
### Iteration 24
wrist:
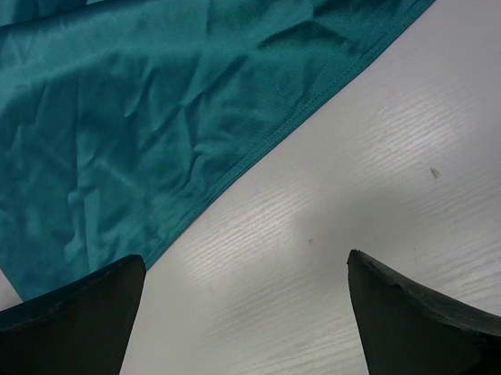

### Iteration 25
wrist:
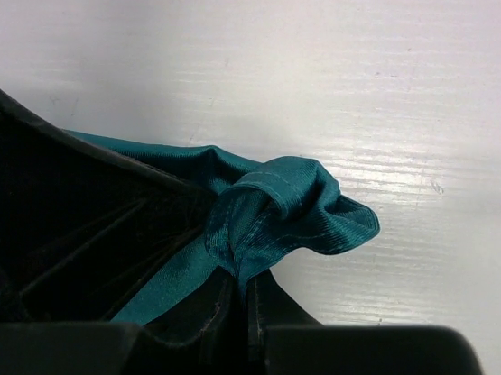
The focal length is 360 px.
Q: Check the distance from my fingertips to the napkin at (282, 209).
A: around 4.7 cm
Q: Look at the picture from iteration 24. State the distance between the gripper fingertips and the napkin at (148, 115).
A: around 19.6 cm
